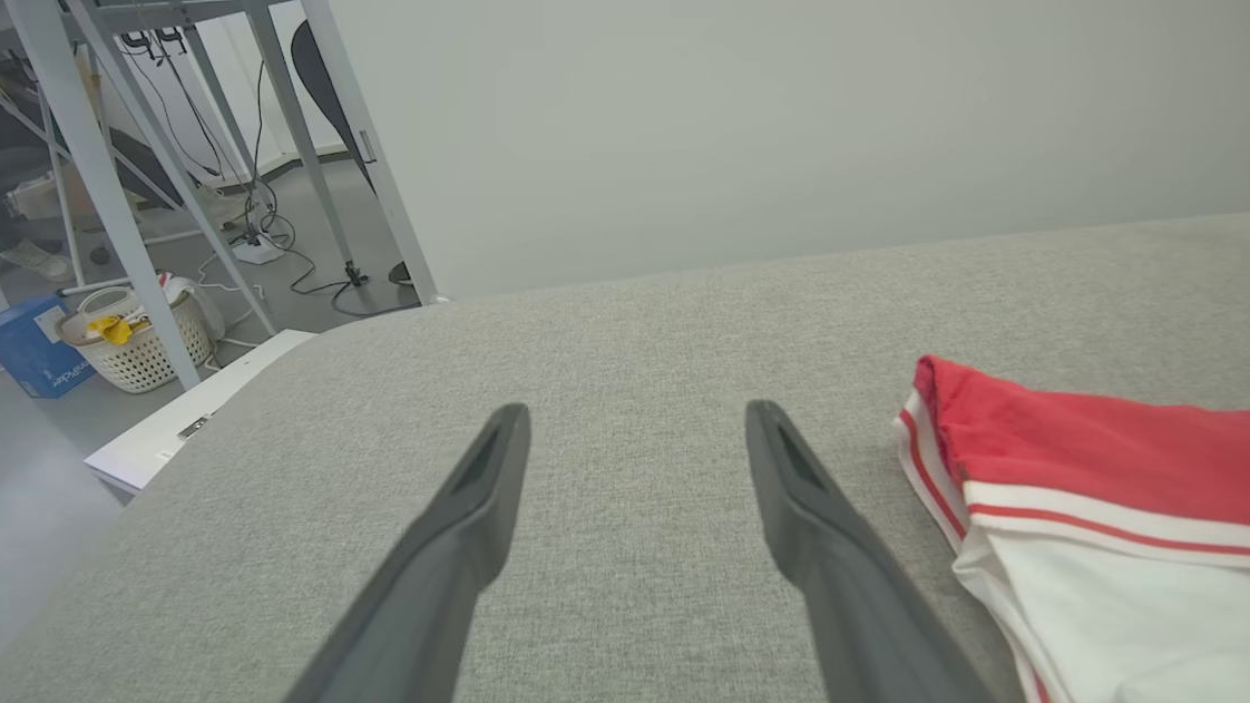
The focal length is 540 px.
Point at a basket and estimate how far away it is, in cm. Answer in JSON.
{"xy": [129, 363], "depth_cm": 100.4}
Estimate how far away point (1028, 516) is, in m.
0.153
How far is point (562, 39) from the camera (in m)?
0.496
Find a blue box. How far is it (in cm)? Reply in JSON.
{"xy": [40, 360], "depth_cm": 106.5}
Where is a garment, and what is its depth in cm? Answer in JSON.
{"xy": [1130, 514], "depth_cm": 15.1}
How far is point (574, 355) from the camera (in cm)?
30.9
